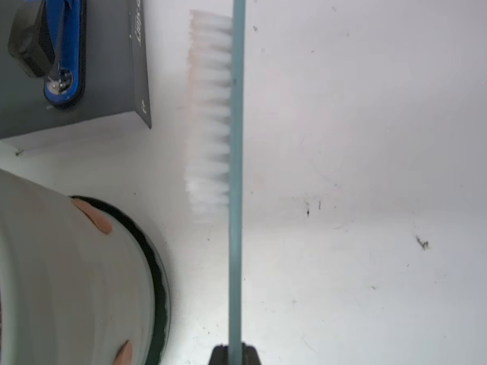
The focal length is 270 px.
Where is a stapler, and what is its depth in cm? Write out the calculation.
Pixel: (49, 20)
Edges: (10, 35), (85, 36)
Size in pixels = √((85 - 10)² + (36 - 35)²) = 75 px
Real size ≈ 7.3 cm
Distance from the camera = focal length · real size / size in pixels = 270 · 7.3 / 75 = 26.3 cm
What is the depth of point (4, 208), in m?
0.128
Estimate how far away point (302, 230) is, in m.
0.279
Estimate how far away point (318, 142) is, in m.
0.301
